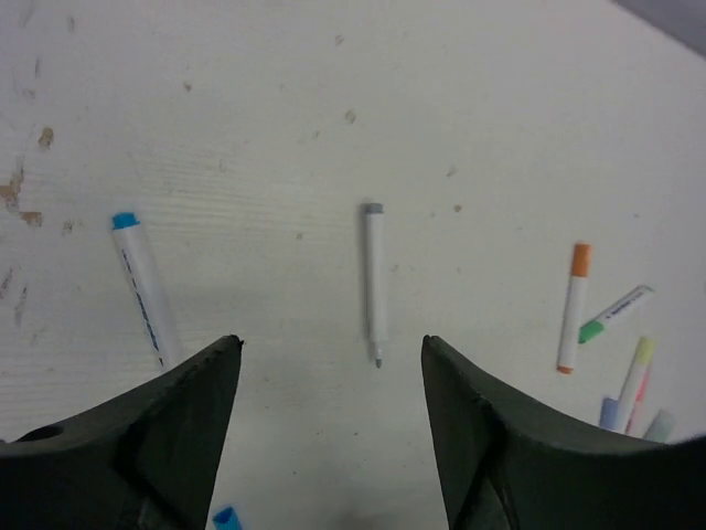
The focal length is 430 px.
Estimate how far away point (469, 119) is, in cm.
32.2
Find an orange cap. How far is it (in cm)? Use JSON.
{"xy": [581, 251], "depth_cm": 40.2}
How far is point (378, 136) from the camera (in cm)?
28.6
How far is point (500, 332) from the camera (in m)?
0.36
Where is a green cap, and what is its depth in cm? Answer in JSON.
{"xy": [594, 328], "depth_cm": 42.0}
